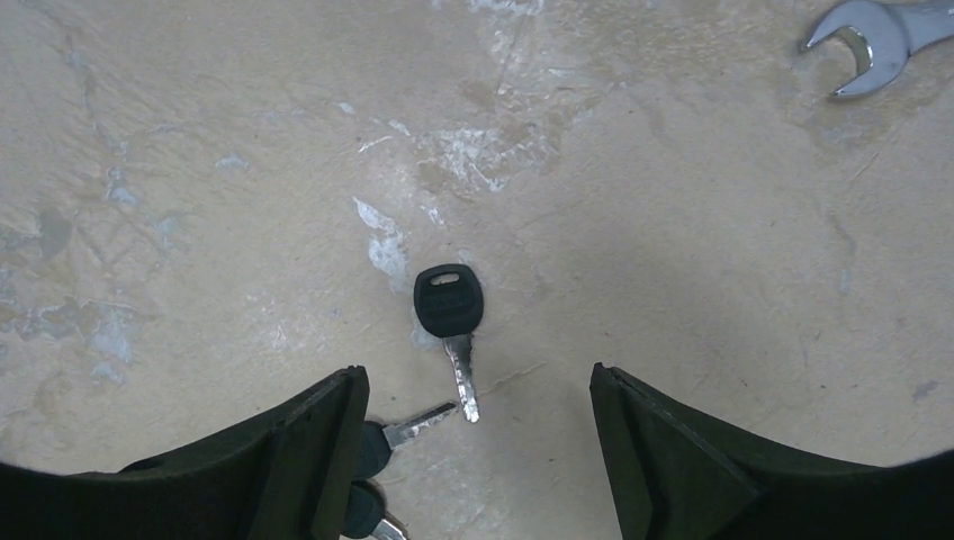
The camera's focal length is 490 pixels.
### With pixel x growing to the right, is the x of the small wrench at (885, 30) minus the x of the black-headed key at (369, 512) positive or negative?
positive

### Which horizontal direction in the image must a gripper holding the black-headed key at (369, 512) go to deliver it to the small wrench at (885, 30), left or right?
right

